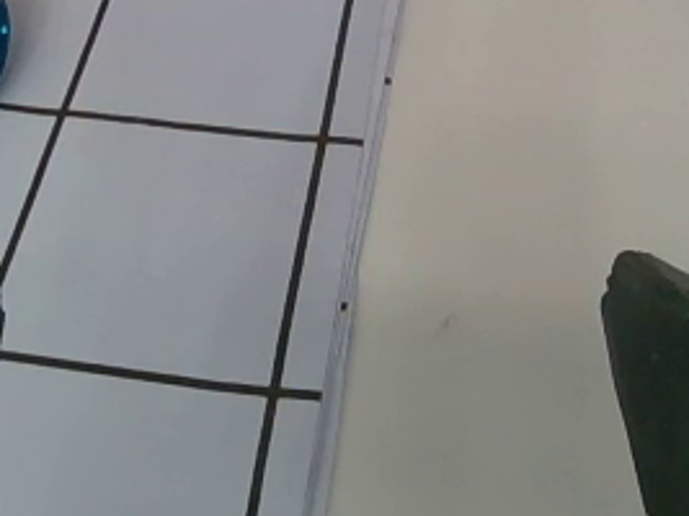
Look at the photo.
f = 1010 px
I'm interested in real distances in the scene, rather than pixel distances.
> What is the distance between point column 140, row 499 and point column 277, row 344, measured point to point? Use a full sentence.
Point column 140, row 499 and point column 277, row 344 are 2.1in apart.
> Estimate the distance between the camera and point column 236, row 112. Use a full sentence.
Point column 236, row 112 is at a depth of 12.3in.
> Which lies at a shorter distance from the camera: point column 442, row 504 or point column 545, row 145? Use a full sentence.
Of point column 442, row 504 and point column 545, row 145, the shallower in depth is point column 442, row 504.
> distance camera point column 277, row 344
Use a full sentence.
The distance between the lens and point column 277, row 344 is 10.8in.
